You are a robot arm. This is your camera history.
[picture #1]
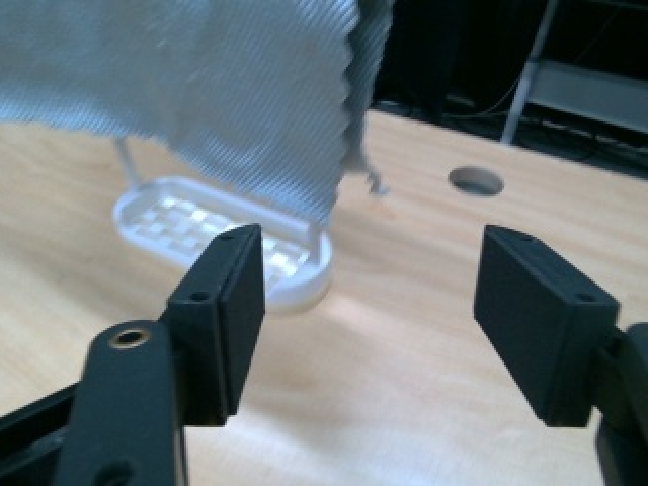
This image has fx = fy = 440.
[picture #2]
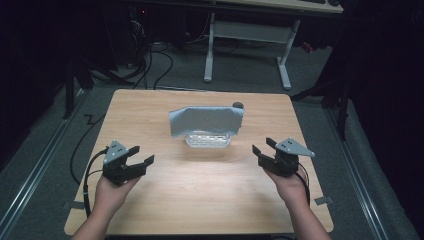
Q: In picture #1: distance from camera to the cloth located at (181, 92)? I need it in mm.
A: 228 millimetres.
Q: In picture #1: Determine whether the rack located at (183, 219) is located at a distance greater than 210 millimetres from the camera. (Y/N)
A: Y.
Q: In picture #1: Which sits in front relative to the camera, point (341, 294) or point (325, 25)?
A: Point (325, 25).
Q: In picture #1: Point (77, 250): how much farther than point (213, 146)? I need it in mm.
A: 85 millimetres.
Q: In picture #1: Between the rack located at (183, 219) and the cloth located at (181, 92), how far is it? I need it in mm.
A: 119 millimetres.
